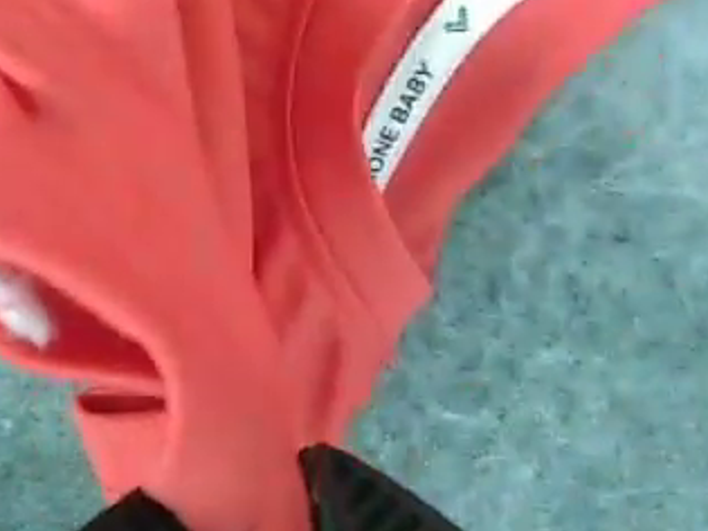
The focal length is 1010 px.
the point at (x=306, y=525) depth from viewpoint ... 5.0 inches
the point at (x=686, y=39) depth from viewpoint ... 7.8 inches
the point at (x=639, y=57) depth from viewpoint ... 7.8 inches
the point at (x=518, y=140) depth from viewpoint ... 8.0 inches
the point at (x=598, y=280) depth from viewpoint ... 8.4 inches
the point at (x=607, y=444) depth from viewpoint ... 9.0 inches
